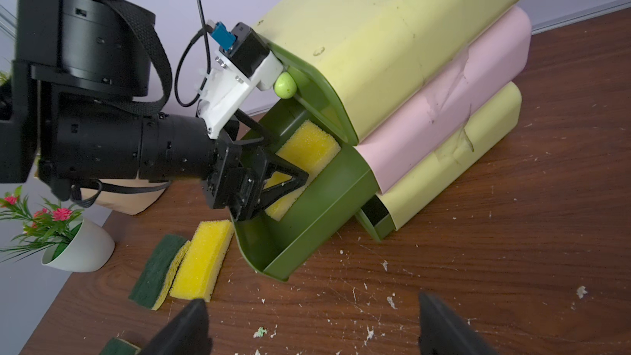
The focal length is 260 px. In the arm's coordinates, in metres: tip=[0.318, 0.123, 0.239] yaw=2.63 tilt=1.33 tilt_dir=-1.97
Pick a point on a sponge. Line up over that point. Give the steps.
Sponge: pixel (193, 284)
Where the gripper would land: below the picture
Offset right in the picture: about -0.270 m
Offset up in the picture: about 0.138 m
Picture right, in the arm's axes = (cos(yaw), sin(yaw)) = (cos(2.63), sin(2.63)) = (-0.872, 0.490)
Picture up, in the arm's axes = (-sin(yaw), cos(yaw)) = (-0.490, -0.872)
Move = offset right * picture right + offset up * picture up = -0.270 * (-0.872, 0.490) + 0.138 * (-0.490, -0.872) = (0.168, -0.253) m
New position = tip + move = (0.318, 0.123) + (0.168, -0.253) = (0.486, -0.130) m
Distance to move = sqrt(0.168^2 + (-0.253)^2) = 0.304 m
Already lined up (within 0.02 m)? 0.304 >= 0.02, so no
